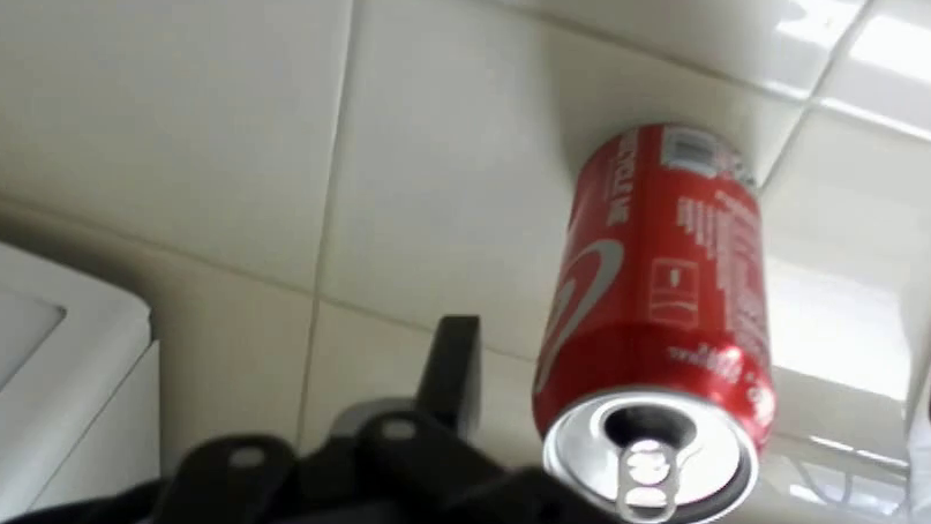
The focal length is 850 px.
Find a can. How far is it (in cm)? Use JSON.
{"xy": [651, 394], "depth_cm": 20.2}
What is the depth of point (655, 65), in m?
0.28
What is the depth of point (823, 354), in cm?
34.6
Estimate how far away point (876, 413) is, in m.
0.36
